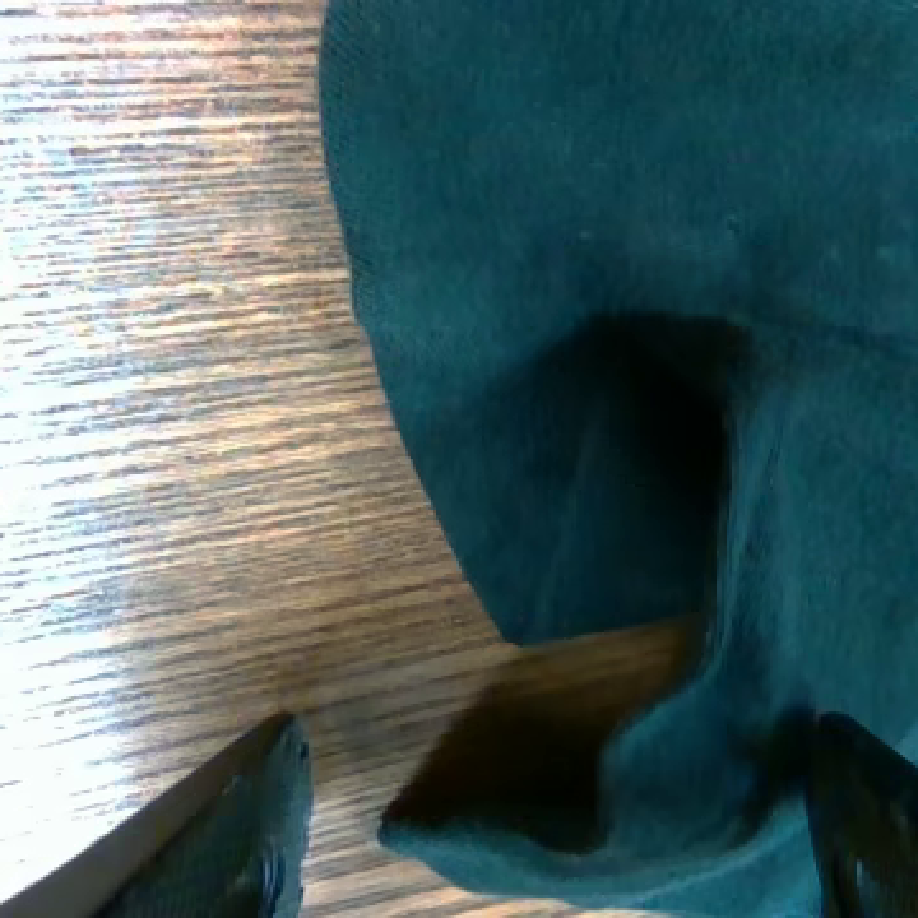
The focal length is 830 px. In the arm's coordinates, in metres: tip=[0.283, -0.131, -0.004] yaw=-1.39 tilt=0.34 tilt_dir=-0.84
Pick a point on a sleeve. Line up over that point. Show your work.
Sleeve: at (628, 776)
Spot straight below the gripper: (531, 702)
Error right in the picture ≈ 0.013 m
Error up in the picture ≈ -0.012 m
Picture right, in the arm's axes = (cos(yaw), sin(yaw)) = (cos(-1.39), sin(-1.39)) = (0.180, -0.984)
Picture up, in the arm's axes = (-sin(yaw), cos(yaw)) = (0.984, 0.180)
Move = error right · picture right + error up · picture up = 0.013 · (0.180, -0.984) + (-0.012) · (0.984, 0.180) = (-0.009, -0.015) m
New position = tip + move = (0.283, -0.131) + (-0.009, -0.015) = (0.274, -0.146) m
Distance to move = √((-0.009)² + (-0.015)²) = 0.017 m
Lined up before moving (within 0.02 m)? 0.017 < 0.02, so yes
